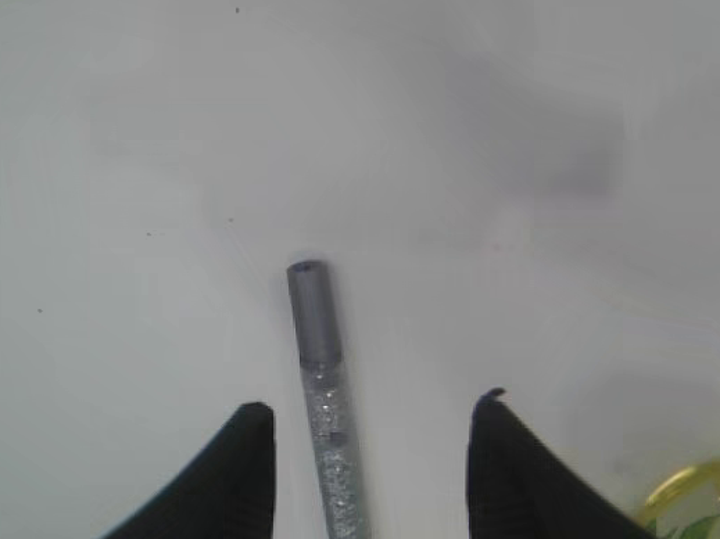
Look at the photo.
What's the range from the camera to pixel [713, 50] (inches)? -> Approx. 7.0 in
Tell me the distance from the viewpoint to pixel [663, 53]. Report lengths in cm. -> Approx. 17.9 cm
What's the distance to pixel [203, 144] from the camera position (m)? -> Approx. 0.207 m
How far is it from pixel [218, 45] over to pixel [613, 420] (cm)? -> Approx. 16.5 cm
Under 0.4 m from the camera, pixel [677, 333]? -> Yes
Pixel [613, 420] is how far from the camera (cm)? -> Approx. 21.5 cm
